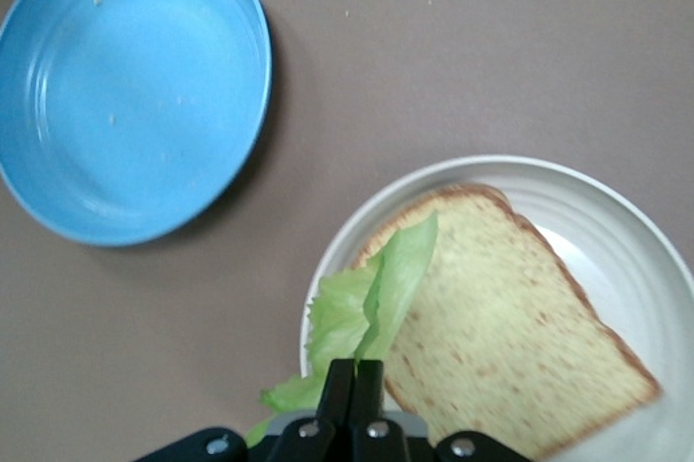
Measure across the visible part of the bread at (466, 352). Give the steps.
True span ≈ 11.1 cm
Edge pixels: (400, 404), (569, 272)
Span in pixels = √((569 − 400)² + (404 − 272)²) = 214 px
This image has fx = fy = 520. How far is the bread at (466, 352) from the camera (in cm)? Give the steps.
Depth = focal length × true span / span in pixels = 520 × 11.1 / 214 = 27.0 cm
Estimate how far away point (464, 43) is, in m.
0.307
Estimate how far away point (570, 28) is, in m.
0.295
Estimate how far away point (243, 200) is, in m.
0.327
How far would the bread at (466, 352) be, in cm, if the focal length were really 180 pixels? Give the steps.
Depth = focal length × true span / span in pixels = 180 × 11.1 / 214 = 9.3 cm
